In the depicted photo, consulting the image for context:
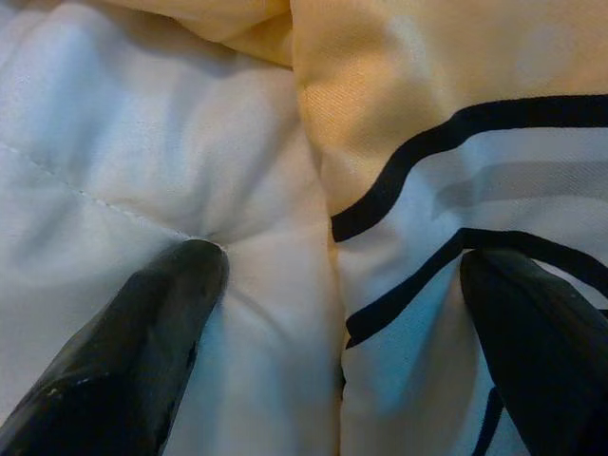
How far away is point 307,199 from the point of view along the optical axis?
0.101 meters

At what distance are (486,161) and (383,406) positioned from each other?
0.063 meters

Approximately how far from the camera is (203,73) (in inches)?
3.92

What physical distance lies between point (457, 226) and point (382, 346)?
34 millimetres

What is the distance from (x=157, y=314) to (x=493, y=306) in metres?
0.069

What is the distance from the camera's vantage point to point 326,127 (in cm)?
8.0

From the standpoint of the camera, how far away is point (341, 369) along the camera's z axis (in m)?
0.100

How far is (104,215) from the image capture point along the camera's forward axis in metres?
0.093

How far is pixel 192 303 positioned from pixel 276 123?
0.159 feet

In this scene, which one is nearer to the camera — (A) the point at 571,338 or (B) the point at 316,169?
(A) the point at 571,338

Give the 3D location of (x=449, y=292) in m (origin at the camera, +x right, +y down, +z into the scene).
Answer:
(0.036, 0.016, 0.097)

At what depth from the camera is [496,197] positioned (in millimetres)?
90

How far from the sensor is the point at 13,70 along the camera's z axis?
0.287 feet

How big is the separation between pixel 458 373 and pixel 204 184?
7.9cm

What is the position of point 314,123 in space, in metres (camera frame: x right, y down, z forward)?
(0.002, -0.022, 0.082)

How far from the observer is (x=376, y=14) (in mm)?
69

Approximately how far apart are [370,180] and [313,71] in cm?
2.5

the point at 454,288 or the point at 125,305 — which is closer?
the point at 125,305

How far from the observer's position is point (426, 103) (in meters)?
0.077

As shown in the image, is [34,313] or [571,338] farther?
[34,313]

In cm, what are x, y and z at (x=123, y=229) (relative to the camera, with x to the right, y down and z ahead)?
(-4.5, 0.1, 9.4)
